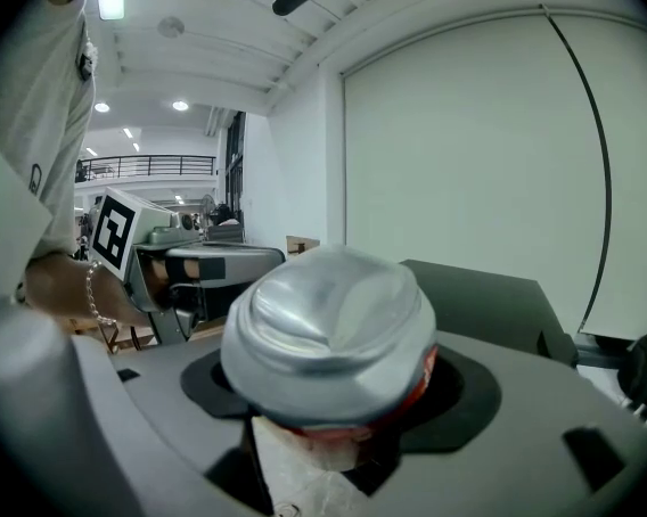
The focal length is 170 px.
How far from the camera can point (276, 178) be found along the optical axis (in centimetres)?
187.6

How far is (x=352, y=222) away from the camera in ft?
4.614

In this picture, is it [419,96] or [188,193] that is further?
[188,193]

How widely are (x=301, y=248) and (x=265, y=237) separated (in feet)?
3.208

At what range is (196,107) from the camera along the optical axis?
135.25 inches

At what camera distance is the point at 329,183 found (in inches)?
50.95

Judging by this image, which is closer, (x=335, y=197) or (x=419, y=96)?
(x=419, y=96)

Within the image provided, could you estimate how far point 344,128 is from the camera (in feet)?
4.055

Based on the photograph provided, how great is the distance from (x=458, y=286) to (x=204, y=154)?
7551 mm

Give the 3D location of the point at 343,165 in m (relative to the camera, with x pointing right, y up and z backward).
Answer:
(0.163, 0.776, -1.315)

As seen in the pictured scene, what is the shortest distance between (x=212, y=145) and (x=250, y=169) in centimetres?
461.0

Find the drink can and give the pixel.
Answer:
(328, 320)

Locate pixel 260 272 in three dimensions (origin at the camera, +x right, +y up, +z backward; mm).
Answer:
(-60, -14, -159)

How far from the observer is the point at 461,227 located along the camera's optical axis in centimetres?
80.5

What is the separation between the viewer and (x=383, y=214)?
3.875 ft

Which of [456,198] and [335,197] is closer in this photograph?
[456,198]

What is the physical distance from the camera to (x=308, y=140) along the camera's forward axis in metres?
1.339

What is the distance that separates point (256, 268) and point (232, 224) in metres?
2.389
